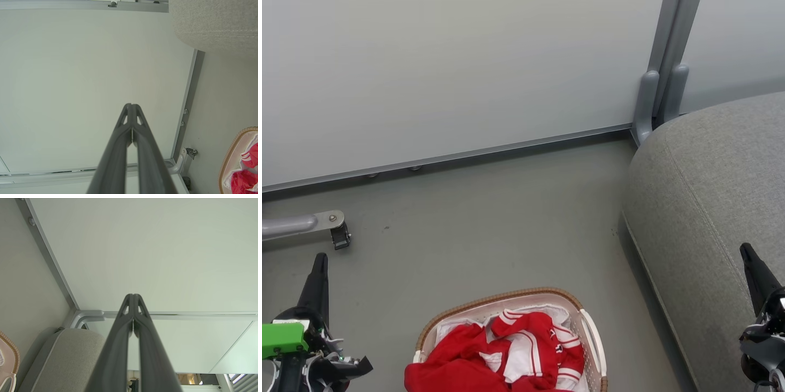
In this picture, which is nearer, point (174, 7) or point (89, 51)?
point (174, 7)

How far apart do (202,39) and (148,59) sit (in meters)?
0.424

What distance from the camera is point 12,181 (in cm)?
79.9

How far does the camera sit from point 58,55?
62.3 centimetres

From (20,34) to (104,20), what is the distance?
371 millimetres

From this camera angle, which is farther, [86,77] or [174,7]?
[86,77]

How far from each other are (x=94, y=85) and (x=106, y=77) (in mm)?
79

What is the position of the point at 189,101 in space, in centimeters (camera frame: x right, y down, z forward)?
(38.9, 2.5, 85.1)

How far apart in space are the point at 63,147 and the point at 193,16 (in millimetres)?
917

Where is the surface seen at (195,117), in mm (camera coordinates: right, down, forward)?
(418, 130, 813)

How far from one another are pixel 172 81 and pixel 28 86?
2.444 ft

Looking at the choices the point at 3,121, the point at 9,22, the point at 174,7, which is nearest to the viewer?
the point at 174,7

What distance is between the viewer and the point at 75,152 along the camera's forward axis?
2.756ft

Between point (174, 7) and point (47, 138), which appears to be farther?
point (47, 138)

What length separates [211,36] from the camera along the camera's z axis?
228 mm

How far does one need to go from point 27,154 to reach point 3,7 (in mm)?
811

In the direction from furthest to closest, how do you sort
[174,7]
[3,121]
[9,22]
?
1. [3,121]
2. [9,22]
3. [174,7]

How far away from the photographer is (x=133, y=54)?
65.9 centimetres

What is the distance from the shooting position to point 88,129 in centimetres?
78.6

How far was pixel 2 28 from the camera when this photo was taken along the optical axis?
0.549 metres

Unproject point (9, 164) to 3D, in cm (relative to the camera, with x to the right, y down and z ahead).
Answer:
(-81.5, 45.4, 81.9)

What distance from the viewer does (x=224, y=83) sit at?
0.605 metres

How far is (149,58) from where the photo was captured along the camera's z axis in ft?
2.206
